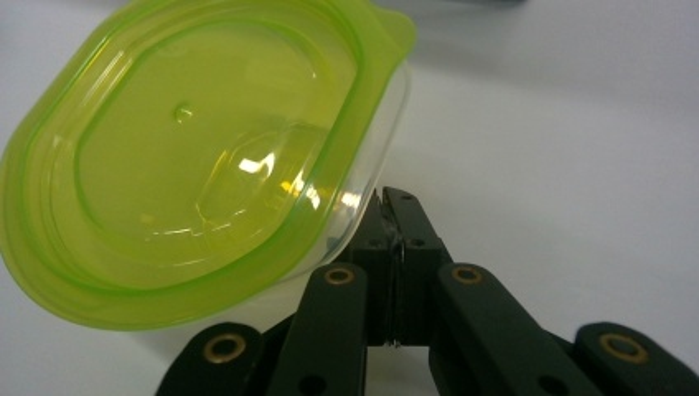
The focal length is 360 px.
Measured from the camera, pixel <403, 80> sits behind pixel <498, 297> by 8.4 cm.
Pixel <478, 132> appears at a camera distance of 13.5 cm.
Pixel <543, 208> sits 11.9 cm from the camera.
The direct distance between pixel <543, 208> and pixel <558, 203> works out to 0.5 cm.
